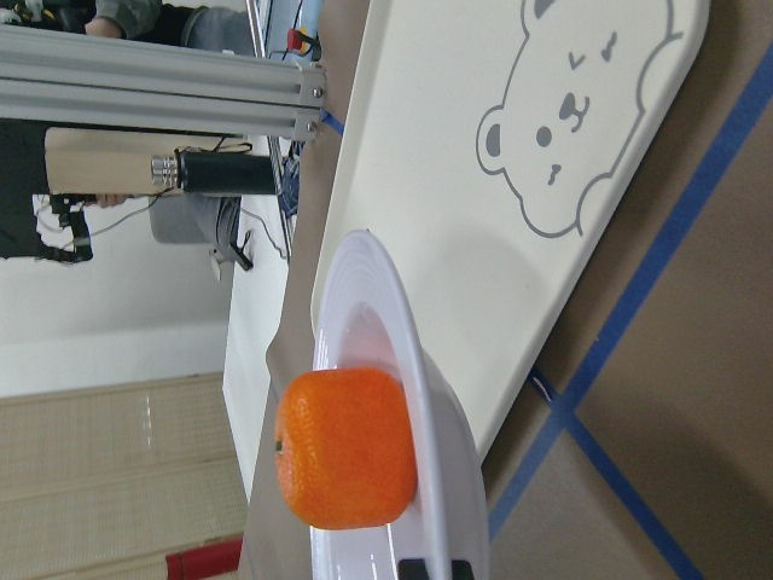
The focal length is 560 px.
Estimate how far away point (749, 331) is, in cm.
18.6
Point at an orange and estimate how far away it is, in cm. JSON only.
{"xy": [344, 441], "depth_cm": 22.9}
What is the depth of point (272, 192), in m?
1.002
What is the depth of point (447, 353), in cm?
35.0
